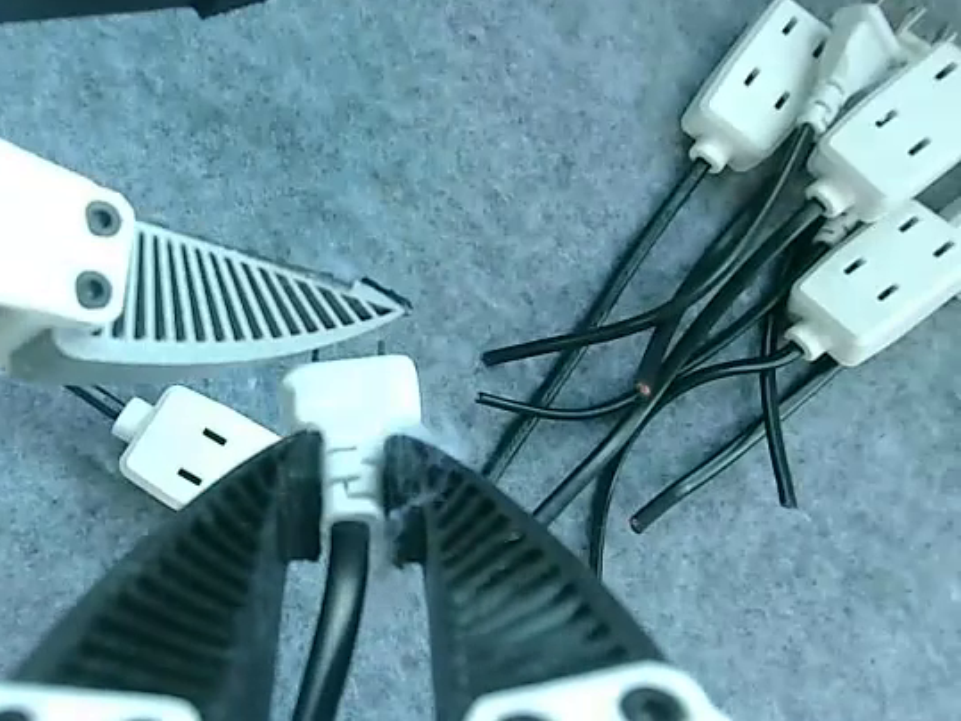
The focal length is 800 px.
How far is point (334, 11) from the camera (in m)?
0.258
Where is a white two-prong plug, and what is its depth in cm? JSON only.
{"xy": [344, 398], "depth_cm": 12.8}
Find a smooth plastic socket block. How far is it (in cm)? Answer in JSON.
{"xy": [188, 445], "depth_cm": 21.4}
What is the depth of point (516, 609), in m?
0.089
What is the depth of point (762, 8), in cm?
27.7
